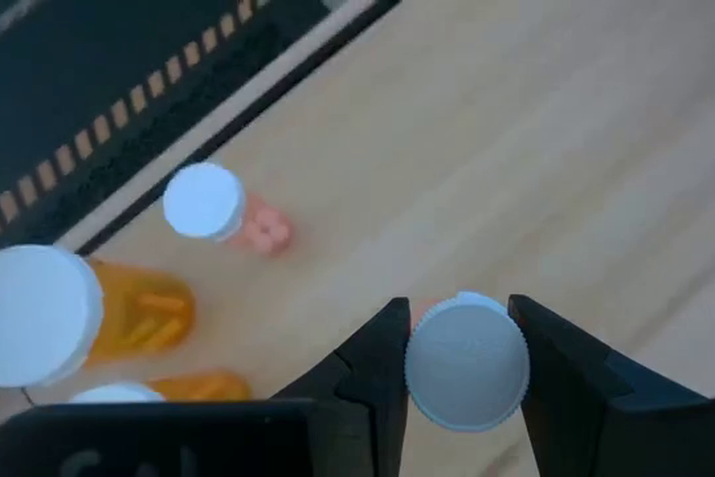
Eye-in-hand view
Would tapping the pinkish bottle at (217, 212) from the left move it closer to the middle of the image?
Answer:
Yes.
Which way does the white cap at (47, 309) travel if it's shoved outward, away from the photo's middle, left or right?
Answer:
Left.
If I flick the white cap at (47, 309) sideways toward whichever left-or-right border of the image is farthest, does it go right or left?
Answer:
Right.
